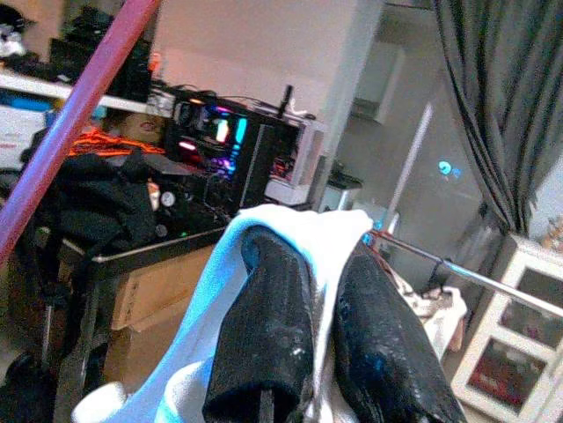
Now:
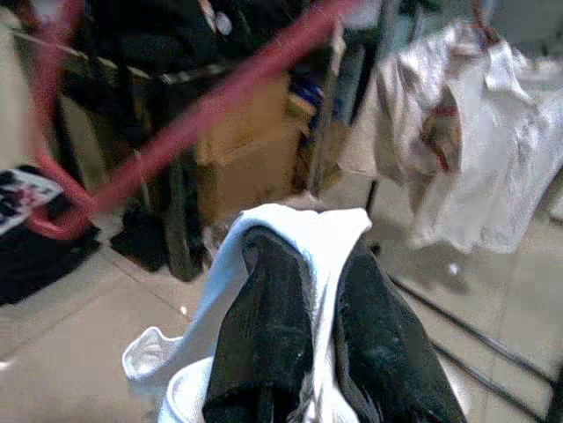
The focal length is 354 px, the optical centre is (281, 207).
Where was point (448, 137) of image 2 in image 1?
hidden
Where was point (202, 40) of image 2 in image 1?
[142, 227]
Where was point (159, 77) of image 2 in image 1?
[93, 259]
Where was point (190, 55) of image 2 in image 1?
[127, 239]
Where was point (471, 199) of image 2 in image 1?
hidden
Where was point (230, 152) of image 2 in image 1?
[149, 317]
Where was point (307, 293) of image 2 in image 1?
on the gripper
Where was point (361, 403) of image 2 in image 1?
on the gripper
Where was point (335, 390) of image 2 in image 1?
moved
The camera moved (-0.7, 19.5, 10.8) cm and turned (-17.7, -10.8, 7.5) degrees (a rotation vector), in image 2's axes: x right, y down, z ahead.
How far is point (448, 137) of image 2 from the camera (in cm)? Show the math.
In image 1: hidden, so can't triangulate
Depth ≈ 72.5 cm
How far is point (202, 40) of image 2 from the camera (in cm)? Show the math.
In image 1: (142, 227)
Lens distortion: small
Corrected for the turn = (142, 227) rotated by (17.7, 10.8, -7.5) degrees = (209, 131)
Shift in y = 131 - 40 = 91 px
Pixels from centre = 131 - 207 = -76 px
Depth = (focal length * move down - pixels from centre * move ahead) / shift = (354 * 19.5 - (-76) * 10.8) / 91 = (6903 - (-820.8)) / 91 = 7723.8 / 91 = 84.9 cm
